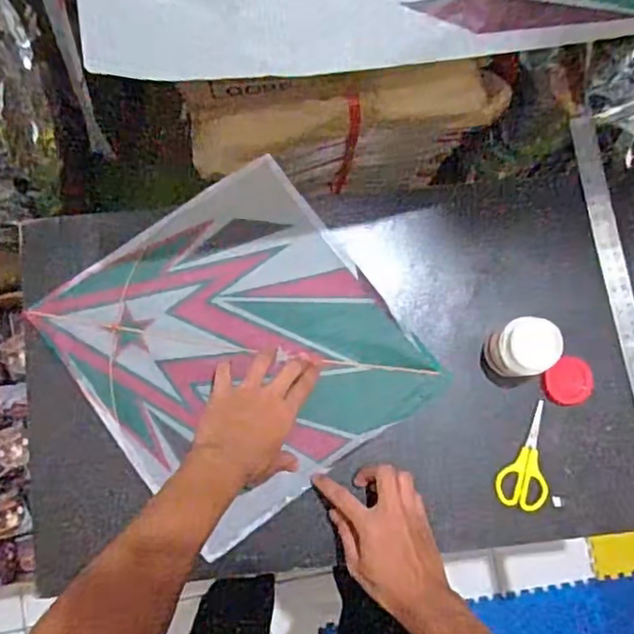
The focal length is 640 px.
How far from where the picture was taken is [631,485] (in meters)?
0.68

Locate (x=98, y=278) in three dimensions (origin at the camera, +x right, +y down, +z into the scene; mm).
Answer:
(-234, -41, 680)

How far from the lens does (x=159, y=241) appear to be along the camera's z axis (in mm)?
697

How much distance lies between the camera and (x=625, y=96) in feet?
2.40

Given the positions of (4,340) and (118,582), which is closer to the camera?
(118,582)

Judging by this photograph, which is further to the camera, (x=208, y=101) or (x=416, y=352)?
(x=208, y=101)

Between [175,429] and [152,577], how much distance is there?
272 mm

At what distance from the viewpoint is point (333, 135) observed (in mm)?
854

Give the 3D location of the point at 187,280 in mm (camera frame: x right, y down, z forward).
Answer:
(-142, -40, 696)

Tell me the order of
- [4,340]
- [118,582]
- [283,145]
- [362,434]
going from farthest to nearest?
[4,340]
[283,145]
[362,434]
[118,582]

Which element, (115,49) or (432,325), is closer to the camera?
(115,49)

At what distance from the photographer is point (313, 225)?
709 mm

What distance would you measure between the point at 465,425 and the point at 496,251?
19.6 centimetres

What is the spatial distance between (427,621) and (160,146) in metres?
0.61

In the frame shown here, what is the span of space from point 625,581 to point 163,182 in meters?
1.24

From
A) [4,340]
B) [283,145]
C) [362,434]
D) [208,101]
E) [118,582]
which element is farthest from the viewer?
[4,340]

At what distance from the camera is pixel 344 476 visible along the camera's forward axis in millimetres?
668

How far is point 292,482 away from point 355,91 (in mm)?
490

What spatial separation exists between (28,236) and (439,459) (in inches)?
19.79

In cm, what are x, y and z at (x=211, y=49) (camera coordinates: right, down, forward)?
(-6.8, -17.2, 40.8)

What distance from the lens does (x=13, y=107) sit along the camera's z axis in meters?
0.64

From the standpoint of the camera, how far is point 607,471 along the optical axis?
68.4 cm

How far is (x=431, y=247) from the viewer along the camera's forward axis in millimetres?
709
